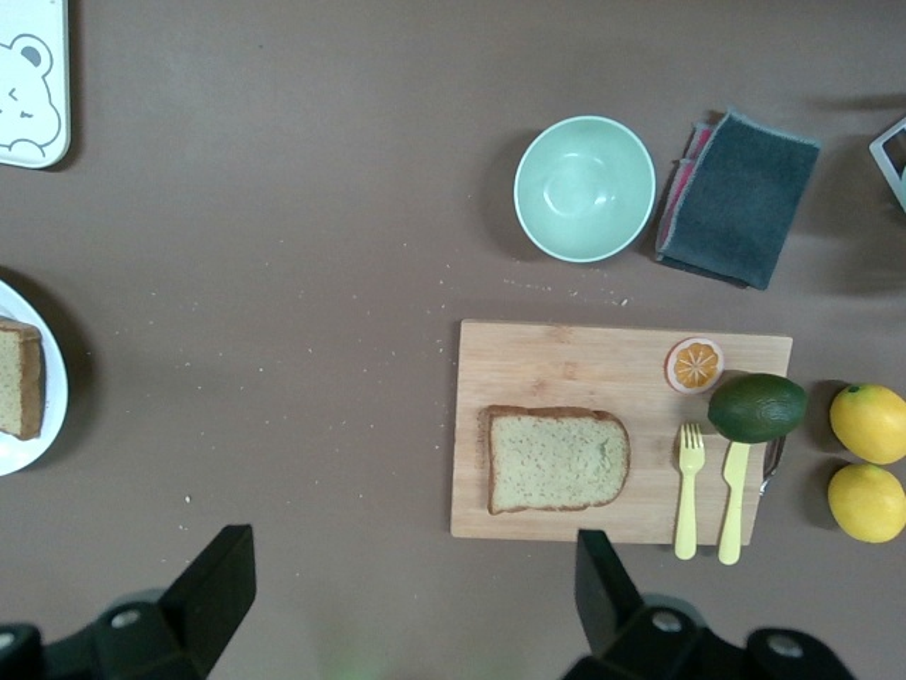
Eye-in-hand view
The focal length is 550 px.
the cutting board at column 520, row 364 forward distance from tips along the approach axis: 378 mm
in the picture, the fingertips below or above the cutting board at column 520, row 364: below
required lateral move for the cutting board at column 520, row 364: right
